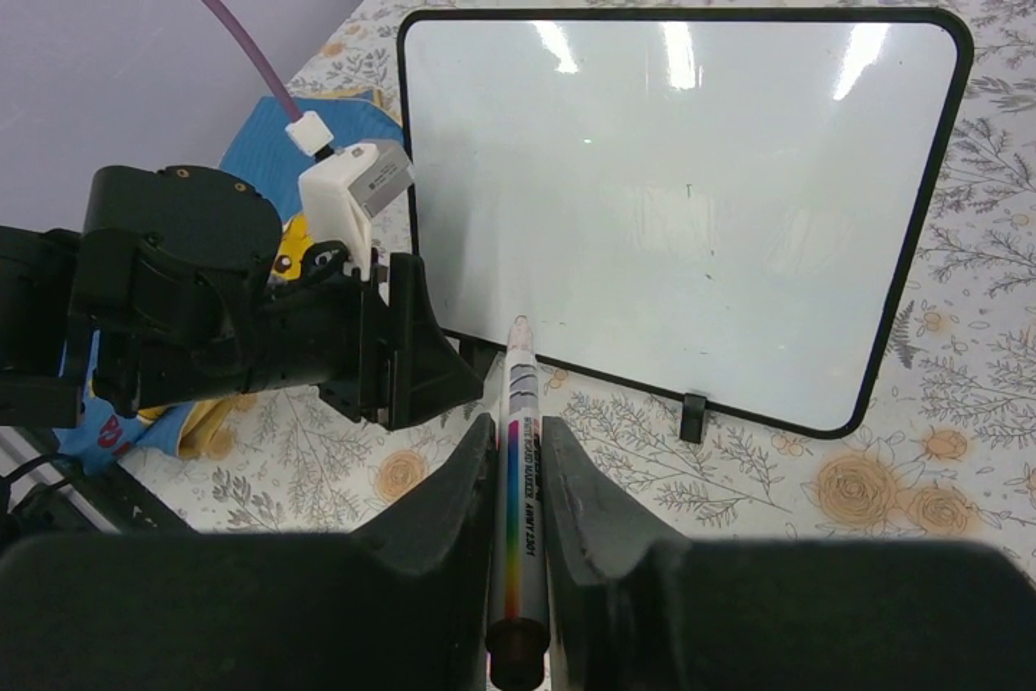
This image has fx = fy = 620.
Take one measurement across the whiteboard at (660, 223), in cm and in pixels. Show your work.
Actual span ~ 29.6 cm
Endpoints: (414, 224), (922, 222)
Apparent span = sqrt((922 - 414)**2 + (224 - 222)**2) = 508 px
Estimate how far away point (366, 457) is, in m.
0.459
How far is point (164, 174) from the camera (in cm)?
24.8
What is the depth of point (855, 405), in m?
0.328
